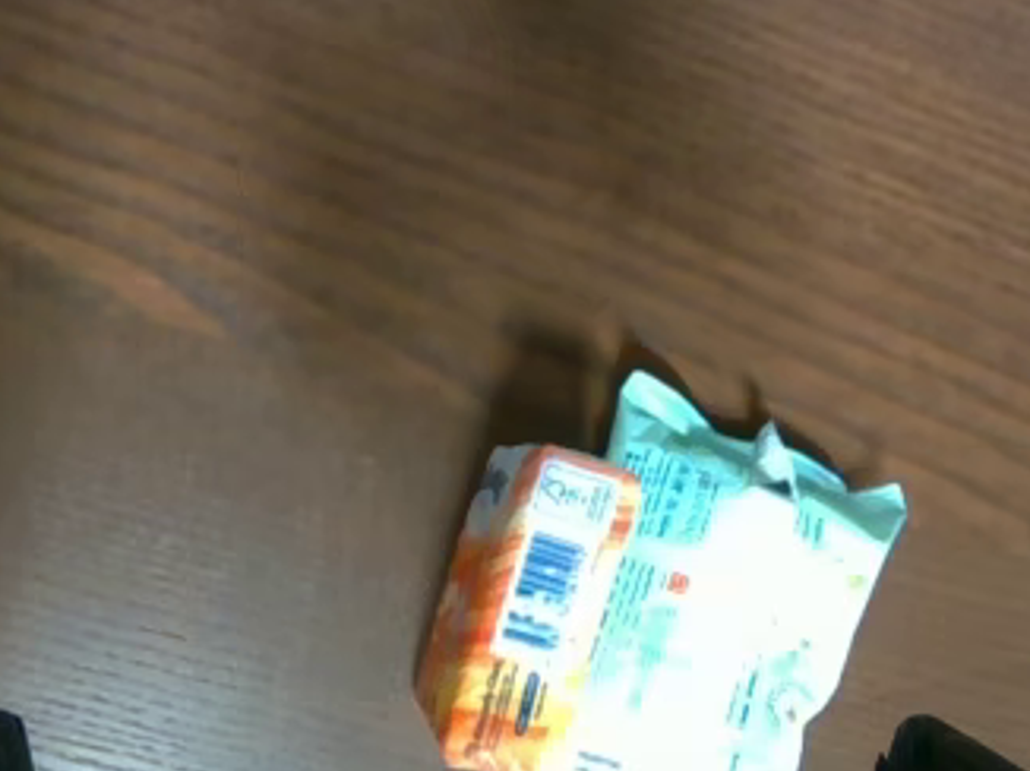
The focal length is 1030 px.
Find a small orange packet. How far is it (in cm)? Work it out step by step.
Position in the image: (554, 507)
Endpoints: (472, 769), (571, 452)
Size in pixels = sqrt((571 - 472)^2 + (769 - 452)^2) = 332 px
True size ≈ 7.4 cm
Depth = focal length * true size / size in pixels = 1030 * 7.4 / 332 = 23.0 cm
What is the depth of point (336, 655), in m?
0.275
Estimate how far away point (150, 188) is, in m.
0.274
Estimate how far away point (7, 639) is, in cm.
26.4
